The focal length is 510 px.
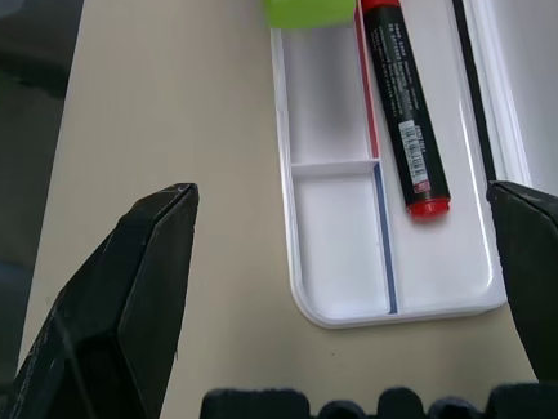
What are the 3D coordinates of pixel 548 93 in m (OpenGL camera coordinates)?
(0.101, 0.043, -0.182)

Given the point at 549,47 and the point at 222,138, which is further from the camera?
the point at 222,138

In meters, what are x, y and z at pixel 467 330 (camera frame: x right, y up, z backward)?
(0.075, -0.048, -0.202)

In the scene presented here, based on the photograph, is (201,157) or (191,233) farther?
(201,157)

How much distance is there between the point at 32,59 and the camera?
1.296 ft

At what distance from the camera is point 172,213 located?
10.5 cm

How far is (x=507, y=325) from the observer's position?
20.2cm

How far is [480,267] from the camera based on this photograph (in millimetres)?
200

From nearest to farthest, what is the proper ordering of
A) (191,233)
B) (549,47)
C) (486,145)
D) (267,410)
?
1. (267,410)
2. (191,233)
3. (549,47)
4. (486,145)

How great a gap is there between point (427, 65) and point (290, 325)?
12.6 cm

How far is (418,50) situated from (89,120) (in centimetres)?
14.6

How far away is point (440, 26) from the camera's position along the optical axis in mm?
222

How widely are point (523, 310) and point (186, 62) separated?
6.86 inches

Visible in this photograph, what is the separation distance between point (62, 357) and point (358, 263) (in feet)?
0.467

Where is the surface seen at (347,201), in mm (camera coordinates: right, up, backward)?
(28, 3, -208)

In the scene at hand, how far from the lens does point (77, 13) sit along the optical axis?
409mm

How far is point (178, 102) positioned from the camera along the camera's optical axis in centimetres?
21.9

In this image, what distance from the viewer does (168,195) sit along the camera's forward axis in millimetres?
112

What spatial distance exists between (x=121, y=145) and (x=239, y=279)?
0.075m

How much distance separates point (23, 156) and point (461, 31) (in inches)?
39.19

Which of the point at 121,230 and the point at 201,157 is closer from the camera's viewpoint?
the point at 121,230

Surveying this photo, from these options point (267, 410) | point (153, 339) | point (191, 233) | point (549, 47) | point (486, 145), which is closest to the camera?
point (267, 410)

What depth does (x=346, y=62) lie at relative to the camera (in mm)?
220
